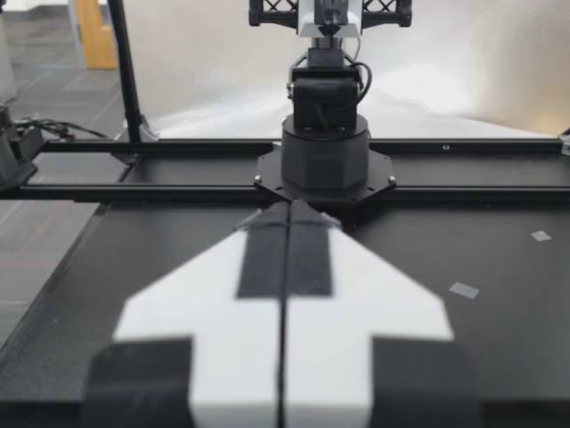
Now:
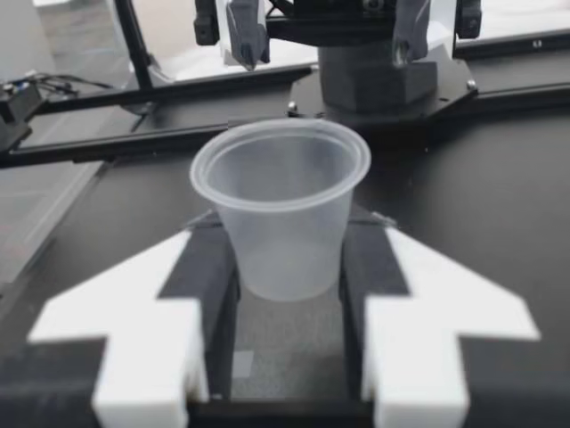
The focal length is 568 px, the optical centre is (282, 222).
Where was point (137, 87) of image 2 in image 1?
[128, 140]
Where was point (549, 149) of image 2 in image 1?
[439, 235]
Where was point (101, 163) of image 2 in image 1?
[98, 205]
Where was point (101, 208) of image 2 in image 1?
[104, 245]
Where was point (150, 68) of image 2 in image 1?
[141, 126]
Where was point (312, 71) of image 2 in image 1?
[273, 148]
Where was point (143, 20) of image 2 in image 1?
[139, 87]
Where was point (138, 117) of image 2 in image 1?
[127, 166]
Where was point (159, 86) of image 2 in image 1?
[147, 141]
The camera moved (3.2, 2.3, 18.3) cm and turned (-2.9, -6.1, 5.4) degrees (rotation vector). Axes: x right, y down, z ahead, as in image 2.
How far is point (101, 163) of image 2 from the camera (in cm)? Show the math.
Match in image 1: (98, 205)
Lens distortion: small
Corrected for the turn = (98, 205) rotated by (2.9, 6.1, -5.4) degrees = (160, 191)
Shift in x = 160 − 101 = 59 px
Pixels from centre = 160 − 282 = -122 px
Depth = (focal length × move right − pixels from centre × move ahead) ÷ shift = (568 × 3.2 − (-122) × 18.3) ÷ 59 = (1817.6 − (-2232.6)) ÷ 59 = 4050.2 ÷ 59 = 68.6 cm
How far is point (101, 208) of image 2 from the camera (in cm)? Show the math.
Match in image 1: (104, 245)
Lens distortion: small
Corrected for the turn = (104, 245) rotated by (2.9, 6.1, -5.4) degrees = (170, 229)
Shift in x = 170 − 101 = 69 px
Pixels from centre = 170 − 282 = -112 px
Depth = (focal length × move right − pixels from centre × move ahead) ÷ shift = (568 × 3.2 − (-112) × 18.3) ÷ 69 = (1817.6 − (-2049.6)) ÷ 69 = 3867.2 ÷ 69 = 56.0 cm
